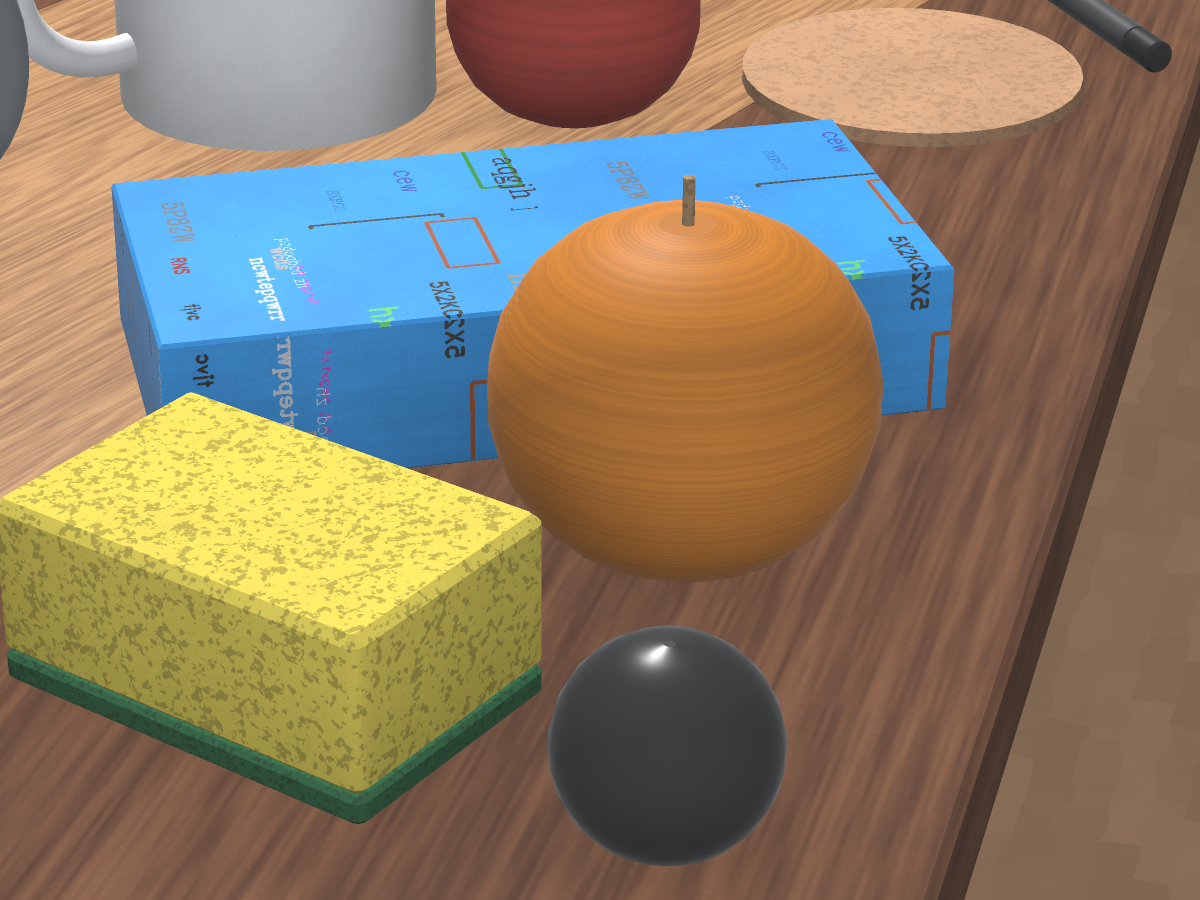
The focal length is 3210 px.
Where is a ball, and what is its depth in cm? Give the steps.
Pixel: (667, 746)
Endpoints: (667, 626), (667, 865)
Size in the image = 865 - 626 = 239 px
Real size ≈ 4.2 cm
Distance = focal length · real size / size in the image = 3210 · 4.2 / 239 = 56.4 cm
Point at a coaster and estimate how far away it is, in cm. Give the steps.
Pixel: (913, 76)
Endpoints: (742, 77), (1082, 77)
Size in the image = 1082 - 742 = 340 px
Real size ≈ 9.6 cm
Distance = focal length · real size / size in the image = 3210 · 9.6 / 340 = 90.6 cm
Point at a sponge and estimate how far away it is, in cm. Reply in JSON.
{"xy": [273, 602], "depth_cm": 58.0}
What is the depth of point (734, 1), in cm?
96.9
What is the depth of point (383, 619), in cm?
57.6
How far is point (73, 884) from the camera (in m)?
0.572
